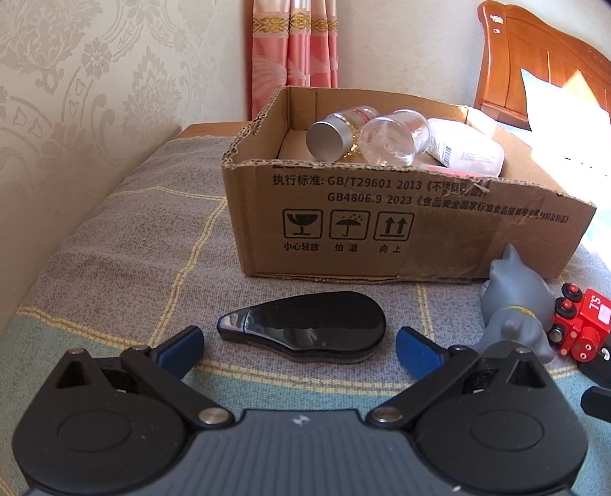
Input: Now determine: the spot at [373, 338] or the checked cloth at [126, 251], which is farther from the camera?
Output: The checked cloth at [126, 251]
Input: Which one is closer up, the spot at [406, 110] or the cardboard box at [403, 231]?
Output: The cardboard box at [403, 231]
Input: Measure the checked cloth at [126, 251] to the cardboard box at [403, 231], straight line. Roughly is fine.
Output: 19cm
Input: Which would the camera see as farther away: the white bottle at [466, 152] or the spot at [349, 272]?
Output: The white bottle at [466, 152]
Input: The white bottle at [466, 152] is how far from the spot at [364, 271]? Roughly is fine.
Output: 18cm
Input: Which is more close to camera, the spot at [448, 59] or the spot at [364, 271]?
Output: The spot at [364, 271]
